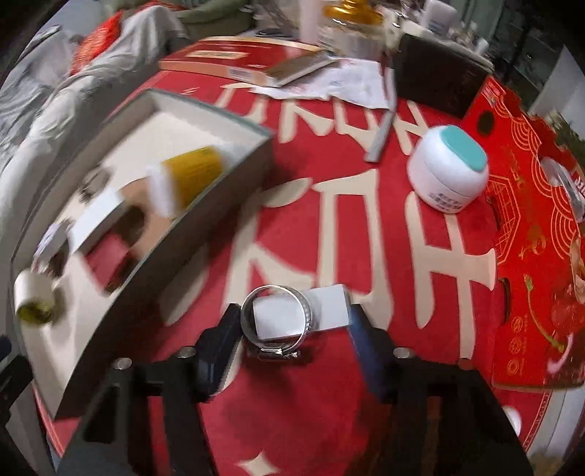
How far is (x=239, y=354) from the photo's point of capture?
11.5 centimetres

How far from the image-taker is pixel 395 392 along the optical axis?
0.060 m

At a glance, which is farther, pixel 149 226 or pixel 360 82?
pixel 360 82

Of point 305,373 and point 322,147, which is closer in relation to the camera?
point 305,373

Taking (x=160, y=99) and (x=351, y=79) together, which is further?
(x=351, y=79)

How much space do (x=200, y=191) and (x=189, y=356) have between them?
3.22 inches

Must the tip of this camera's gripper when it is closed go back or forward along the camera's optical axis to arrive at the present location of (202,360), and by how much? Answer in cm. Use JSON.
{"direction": "back", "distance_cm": 5.8}

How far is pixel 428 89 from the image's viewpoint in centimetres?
18.1

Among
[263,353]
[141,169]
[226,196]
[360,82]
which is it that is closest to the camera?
[263,353]

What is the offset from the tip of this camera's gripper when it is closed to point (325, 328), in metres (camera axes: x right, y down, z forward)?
(0.015, 0.005, -0.016)

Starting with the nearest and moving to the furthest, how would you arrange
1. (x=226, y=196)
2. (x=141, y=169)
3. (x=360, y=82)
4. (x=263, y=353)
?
(x=263, y=353) → (x=226, y=196) → (x=141, y=169) → (x=360, y=82)

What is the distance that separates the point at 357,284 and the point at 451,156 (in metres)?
0.104

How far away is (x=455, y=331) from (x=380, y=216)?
9.7 cm

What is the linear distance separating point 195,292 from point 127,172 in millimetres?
143

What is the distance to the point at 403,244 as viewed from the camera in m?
0.139

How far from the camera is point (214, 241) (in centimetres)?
14.0

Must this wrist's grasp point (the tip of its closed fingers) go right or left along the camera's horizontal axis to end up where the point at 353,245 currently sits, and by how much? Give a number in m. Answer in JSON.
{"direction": "right", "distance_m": 0.036}

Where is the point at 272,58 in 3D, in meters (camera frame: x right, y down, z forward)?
(-0.027, -0.234, 0.200)

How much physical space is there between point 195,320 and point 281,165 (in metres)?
0.124

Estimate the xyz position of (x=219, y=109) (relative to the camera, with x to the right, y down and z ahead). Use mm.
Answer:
(-57, -108, 141)

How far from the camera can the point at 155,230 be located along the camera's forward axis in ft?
0.394

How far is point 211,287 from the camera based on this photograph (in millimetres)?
129

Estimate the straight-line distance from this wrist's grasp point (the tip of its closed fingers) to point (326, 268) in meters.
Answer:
0.032

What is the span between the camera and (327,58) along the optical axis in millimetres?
221

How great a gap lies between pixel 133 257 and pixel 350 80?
0.284 metres

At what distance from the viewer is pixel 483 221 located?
0.147 m

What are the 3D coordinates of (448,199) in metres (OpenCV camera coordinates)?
(0.108, -0.036, 0.129)
